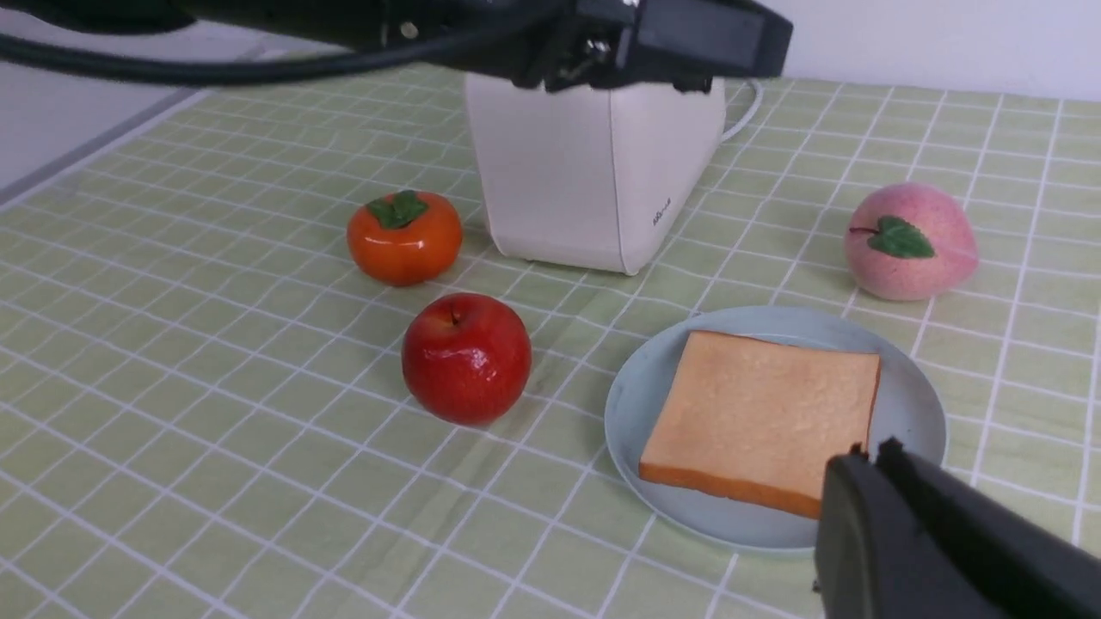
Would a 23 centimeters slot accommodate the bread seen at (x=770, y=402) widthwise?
yes
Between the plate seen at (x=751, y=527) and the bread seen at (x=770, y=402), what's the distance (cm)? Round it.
7 centimeters
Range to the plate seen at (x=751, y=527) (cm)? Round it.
40 centimeters
